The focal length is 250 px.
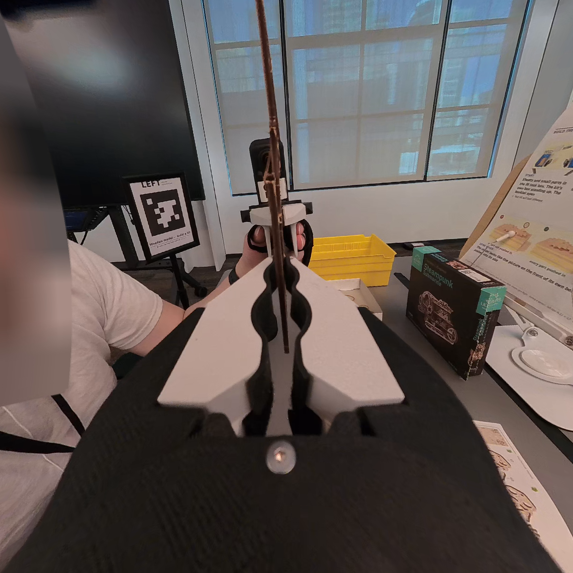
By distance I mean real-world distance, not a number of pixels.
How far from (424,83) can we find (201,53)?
7.332ft

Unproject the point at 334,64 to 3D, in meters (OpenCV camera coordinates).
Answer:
(0.481, -2.224, 2.478)

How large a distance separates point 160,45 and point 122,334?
4.999ft

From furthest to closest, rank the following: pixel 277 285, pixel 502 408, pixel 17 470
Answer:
pixel 502 408 → pixel 17 470 → pixel 277 285

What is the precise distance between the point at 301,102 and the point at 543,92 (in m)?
2.320

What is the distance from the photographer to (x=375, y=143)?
9.145 feet

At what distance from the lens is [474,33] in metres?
2.375

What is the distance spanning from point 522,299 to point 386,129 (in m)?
3.020

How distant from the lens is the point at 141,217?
90.0 centimetres

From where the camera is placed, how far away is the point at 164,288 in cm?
253.3

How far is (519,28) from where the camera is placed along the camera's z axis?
7.733 feet

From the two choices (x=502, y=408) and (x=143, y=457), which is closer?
(x=143, y=457)

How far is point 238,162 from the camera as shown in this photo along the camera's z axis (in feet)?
9.349

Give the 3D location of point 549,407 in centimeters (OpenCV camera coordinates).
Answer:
(38.1, 17.4, 37.5)

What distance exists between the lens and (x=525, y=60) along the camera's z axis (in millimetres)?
2391

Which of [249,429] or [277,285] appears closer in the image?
[277,285]

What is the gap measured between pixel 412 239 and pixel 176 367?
11.654 ft

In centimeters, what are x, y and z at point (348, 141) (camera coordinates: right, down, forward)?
(68.1, -161.8, 277.9)

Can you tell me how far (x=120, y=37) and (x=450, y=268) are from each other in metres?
1.769

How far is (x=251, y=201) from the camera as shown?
9.727 feet

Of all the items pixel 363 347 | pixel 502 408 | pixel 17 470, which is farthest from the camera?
pixel 502 408

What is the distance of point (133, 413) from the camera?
2.45 inches
